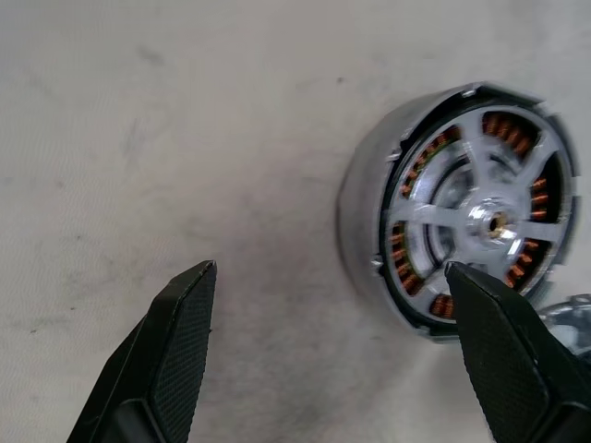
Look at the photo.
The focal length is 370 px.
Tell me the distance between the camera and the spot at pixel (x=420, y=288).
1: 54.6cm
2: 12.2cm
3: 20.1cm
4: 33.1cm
2: 12.2cm

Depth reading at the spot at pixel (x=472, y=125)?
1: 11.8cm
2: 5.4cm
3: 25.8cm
1: 11.8cm

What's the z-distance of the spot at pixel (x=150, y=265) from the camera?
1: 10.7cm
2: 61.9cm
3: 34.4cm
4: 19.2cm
1: 10.7cm

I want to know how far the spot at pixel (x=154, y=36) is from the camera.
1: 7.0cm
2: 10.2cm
2: 10.2cm

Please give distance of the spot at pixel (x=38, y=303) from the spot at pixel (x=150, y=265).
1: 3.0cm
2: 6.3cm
1: 3.0cm

